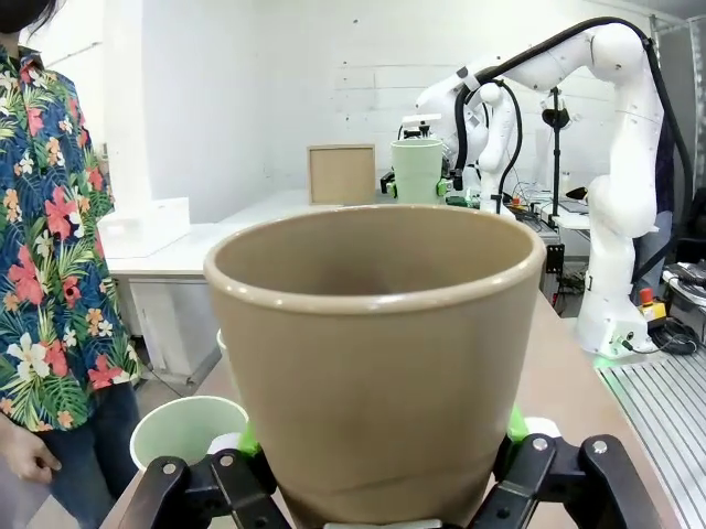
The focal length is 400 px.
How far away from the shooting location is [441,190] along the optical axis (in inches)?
25.68

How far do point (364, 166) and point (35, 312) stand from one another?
2125 millimetres

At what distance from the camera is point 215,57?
227.4 cm

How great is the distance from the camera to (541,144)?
9.224 feet

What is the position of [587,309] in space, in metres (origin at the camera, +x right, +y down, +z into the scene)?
(0.533, 0.082, 0.811)

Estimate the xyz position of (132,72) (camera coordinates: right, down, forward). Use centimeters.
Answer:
(-104.8, -94.9, 150.8)

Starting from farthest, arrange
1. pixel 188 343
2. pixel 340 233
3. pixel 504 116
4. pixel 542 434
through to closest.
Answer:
pixel 188 343, pixel 504 116, pixel 340 233, pixel 542 434

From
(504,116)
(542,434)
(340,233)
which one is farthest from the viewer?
(504,116)

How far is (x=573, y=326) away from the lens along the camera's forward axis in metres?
0.912

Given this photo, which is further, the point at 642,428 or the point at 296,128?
the point at 296,128

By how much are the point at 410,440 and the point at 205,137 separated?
2503 mm

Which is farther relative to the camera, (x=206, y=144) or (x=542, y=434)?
(x=206, y=144)

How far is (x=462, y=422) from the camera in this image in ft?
0.238

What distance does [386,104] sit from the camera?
11.434ft

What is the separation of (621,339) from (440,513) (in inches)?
35.65

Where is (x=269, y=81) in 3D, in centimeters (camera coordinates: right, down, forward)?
(-79.0, -177.4, 333.1)

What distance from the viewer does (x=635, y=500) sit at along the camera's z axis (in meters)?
0.060

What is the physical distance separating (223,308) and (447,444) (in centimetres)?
5.2

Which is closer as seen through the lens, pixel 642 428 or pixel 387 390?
pixel 387 390

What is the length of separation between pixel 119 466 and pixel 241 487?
894 millimetres

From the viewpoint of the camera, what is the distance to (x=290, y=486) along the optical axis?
8.7 cm

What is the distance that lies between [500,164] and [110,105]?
196.1cm

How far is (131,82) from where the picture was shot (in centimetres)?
152.3
